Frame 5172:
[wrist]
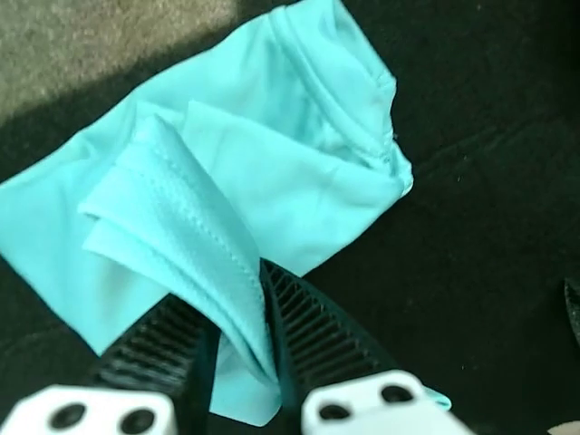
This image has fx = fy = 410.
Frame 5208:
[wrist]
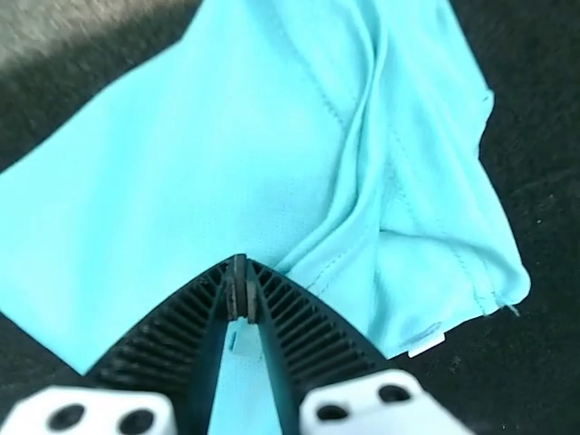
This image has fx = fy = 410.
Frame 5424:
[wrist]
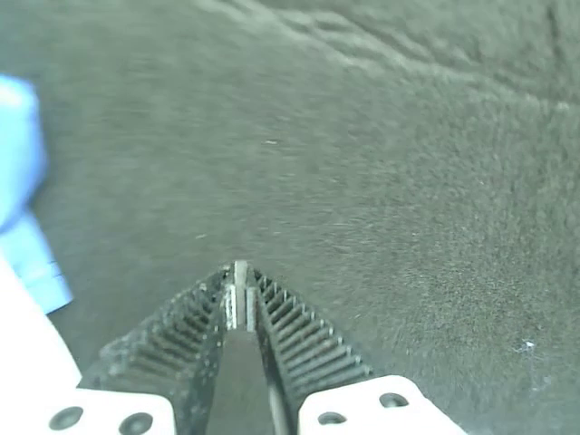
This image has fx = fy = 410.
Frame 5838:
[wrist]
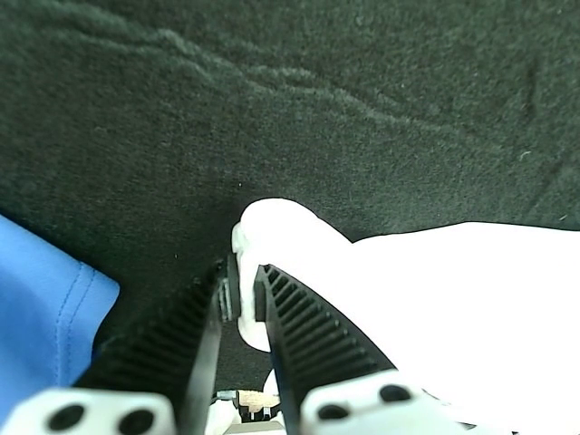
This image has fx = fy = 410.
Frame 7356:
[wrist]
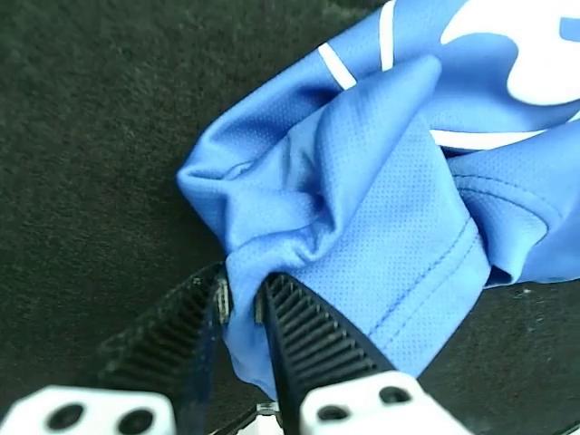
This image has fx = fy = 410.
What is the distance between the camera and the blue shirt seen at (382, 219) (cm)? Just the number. 14.5
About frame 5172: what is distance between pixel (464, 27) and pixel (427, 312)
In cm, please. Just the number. 12.9
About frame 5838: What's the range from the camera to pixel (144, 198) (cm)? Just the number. 16.7
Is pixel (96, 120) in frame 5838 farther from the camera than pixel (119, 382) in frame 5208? yes
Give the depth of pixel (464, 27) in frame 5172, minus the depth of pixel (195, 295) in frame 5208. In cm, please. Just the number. 6.0
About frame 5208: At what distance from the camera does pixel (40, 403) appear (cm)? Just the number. 7.2
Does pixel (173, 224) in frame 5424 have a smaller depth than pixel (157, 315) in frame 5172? no
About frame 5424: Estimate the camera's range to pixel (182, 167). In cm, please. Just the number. 17.6
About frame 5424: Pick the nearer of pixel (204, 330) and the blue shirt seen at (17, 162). pixel (204, 330)
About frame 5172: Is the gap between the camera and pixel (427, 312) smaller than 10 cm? no
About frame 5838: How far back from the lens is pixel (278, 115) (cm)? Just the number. 14.7
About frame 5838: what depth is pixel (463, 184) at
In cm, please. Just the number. 17.0
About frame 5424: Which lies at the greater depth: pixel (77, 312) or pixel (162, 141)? pixel (77, 312)
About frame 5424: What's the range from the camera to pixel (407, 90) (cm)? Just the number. 16.8
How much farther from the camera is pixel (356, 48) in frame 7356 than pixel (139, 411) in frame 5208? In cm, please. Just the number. 6.3
